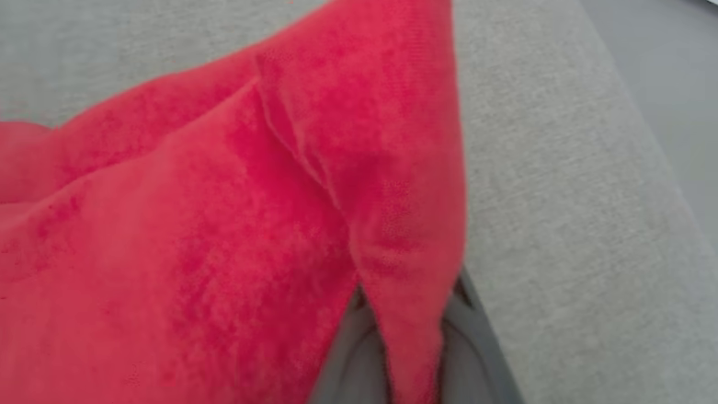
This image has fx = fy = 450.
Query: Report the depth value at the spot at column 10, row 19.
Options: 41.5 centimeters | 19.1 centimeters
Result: 19.1 centimeters
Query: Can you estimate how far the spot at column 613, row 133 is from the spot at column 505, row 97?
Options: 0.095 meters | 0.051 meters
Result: 0.051 meters
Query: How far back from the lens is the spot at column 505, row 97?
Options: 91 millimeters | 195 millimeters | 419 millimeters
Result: 195 millimeters
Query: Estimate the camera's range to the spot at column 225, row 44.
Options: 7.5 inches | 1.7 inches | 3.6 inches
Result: 7.5 inches
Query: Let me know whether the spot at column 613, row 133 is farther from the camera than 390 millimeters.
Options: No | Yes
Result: No
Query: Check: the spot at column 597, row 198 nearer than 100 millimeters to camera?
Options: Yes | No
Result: No
